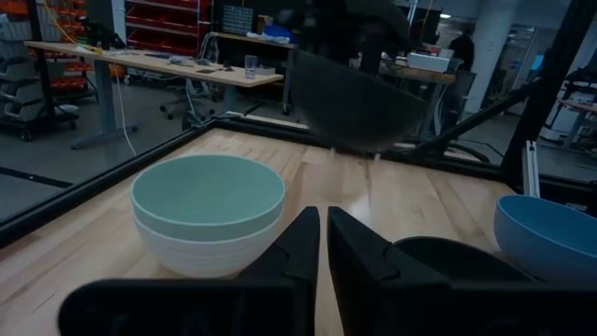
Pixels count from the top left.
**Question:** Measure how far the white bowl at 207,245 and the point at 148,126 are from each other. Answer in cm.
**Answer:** 381.3

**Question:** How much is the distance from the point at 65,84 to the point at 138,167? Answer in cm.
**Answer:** 394.2

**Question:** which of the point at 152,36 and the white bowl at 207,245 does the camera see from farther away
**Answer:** point at 152,36

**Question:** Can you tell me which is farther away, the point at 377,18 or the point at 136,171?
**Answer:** point at 136,171

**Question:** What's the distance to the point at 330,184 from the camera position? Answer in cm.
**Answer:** 57.3

